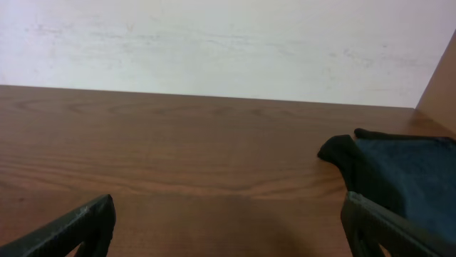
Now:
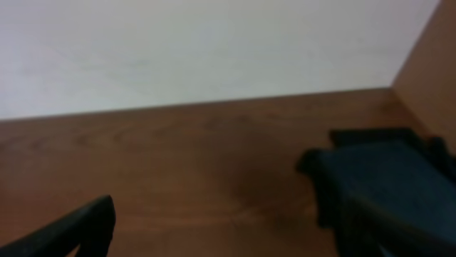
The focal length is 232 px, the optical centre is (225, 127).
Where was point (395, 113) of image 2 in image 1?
[428, 127]
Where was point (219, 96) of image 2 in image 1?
[233, 91]
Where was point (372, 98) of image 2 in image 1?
[398, 114]
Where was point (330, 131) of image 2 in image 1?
[357, 130]
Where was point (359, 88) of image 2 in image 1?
[382, 105]
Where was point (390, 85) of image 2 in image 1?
[416, 106]
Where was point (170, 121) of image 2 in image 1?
[178, 104]
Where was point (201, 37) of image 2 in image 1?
[225, 17]
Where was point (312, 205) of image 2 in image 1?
[343, 193]
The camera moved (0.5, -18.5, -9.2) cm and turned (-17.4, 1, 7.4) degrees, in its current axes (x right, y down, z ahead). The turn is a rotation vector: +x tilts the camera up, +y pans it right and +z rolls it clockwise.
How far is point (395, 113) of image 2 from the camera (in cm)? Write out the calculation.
In image 1: (428, 127)
Lens distortion: small
Corrected for the turn = (428, 127) rotated by (17.4, -1, -7.4) degrees = (427, 27)
Parallax in y = 27 − 113 = -86 px
Pixels from centre = 27 − 127 = -100 px
Depth = (focal length × move down − pixels from centre × move ahead) / parallax = (232 × (-18.5) − (-100) × (-9.2)) / (-86) = (-4292 − 920) / (-86) = -5212 / (-86) = 60.6 cm
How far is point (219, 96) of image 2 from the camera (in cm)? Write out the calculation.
In image 1: (233, 91)
Lens distortion: small
Corrected for the turn = (233, 91) rotated by (17.4, -1, -7.4) degrees = (219, 12)
Parallax in y = 12 − 96 = -84 px
Pixels from centre = 12 − 127 = -115 px
Depth = (focal length × move down − pixels from centre × move ahead) / parallax = (232 × (-18.5) − (-115) × (-9.2)) / (-84) = (-4292 − 1058) / (-84) = -5350 / (-84) = 63.7 cm
